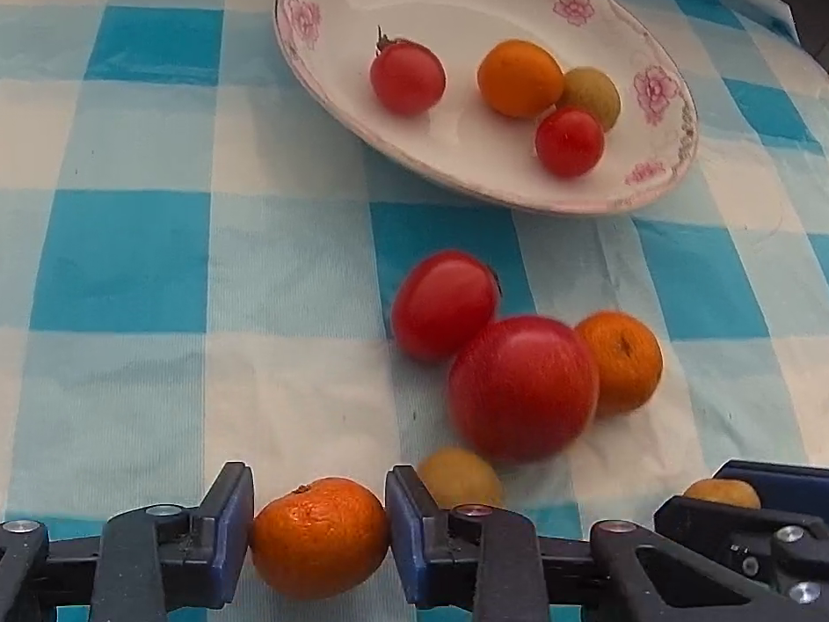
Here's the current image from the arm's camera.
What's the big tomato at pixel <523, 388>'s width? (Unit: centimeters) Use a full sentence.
To grasp the big tomato at pixel <523, 388>, the gripper must open about 4.2cm.
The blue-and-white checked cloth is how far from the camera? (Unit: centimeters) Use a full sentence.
Along the camera's viewing axis, the blue-and-white checked cloth is 20.0cm out.
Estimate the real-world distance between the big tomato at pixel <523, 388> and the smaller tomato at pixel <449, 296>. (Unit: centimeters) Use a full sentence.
The distance from the big tomato at pixel <523, 388> to the smaller tomato at pixel <449, 296> is 3.7cm.
